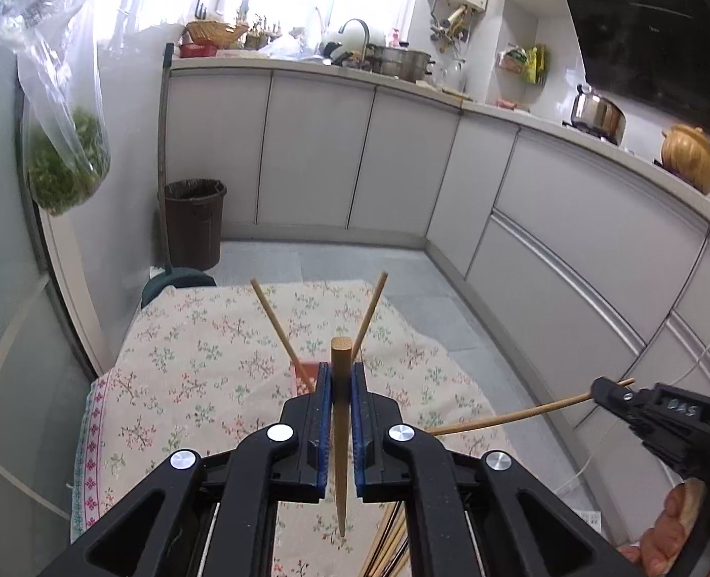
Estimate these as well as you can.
### Does the gap between the lens and the surface at <531, 383> exceed 70 inches? Write 1 for yes and 0 for no.
0

### Estimate the distance from the camera to the surface at <193, 264>. Give it in inches. Leave out the unit.
40.4

### Estimate the distance from the camera to the surface at <298, 137>. Give it in inches. Leave out the unit.
43.3

### Find which of the surface at <128, 197> and the surface at <341, 212> lies farther from the camera.
surface at <341, 212>

### am i right that the surface at <227, 478> is further from camera than the surface at <246, 321>
Write 1 for yes and 0 for no.
0

